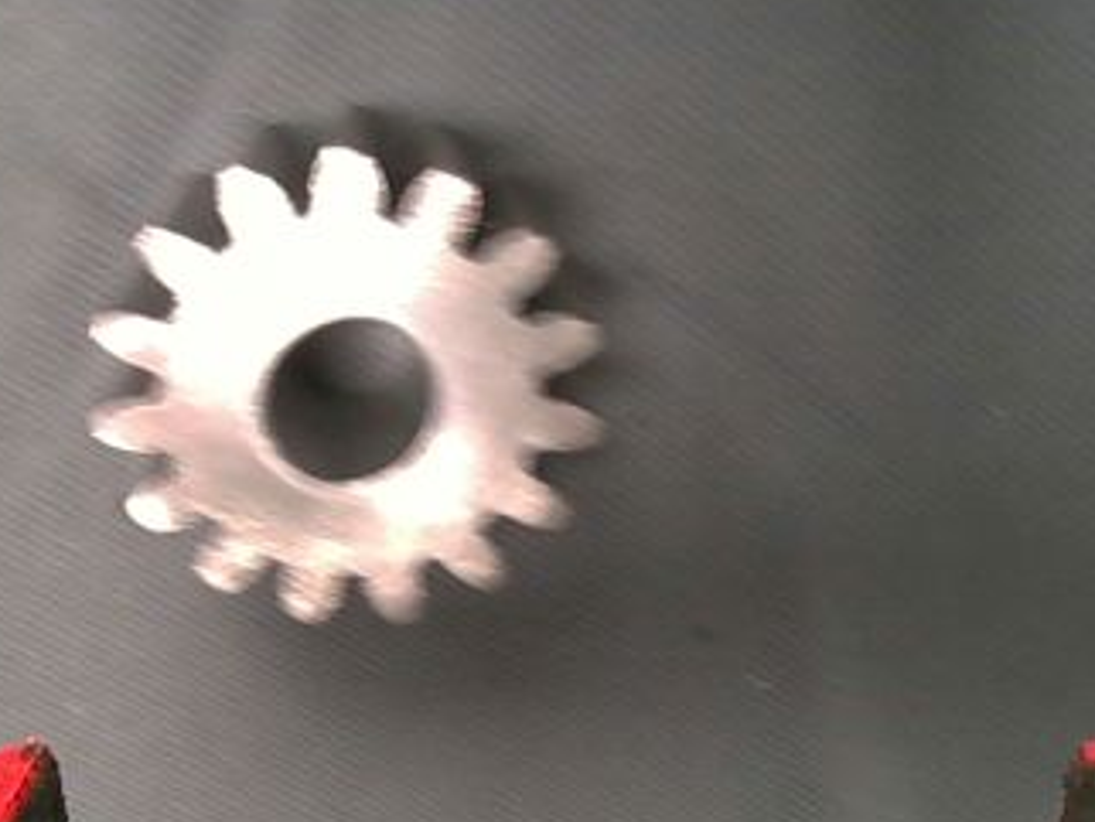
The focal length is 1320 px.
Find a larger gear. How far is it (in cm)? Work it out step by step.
Location: (291, 274)
Endpoints: (346, 148), (346, 584)
Apparent size = 584 - 148 = 436 px
Physical size ≈ 3.8 cm
Depth = focal length · physical size / apparent size = 1320 · 3.8 / 436 = 11.5 cm
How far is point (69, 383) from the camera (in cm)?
13.2
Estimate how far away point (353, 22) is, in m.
0.12
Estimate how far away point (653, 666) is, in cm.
14.9
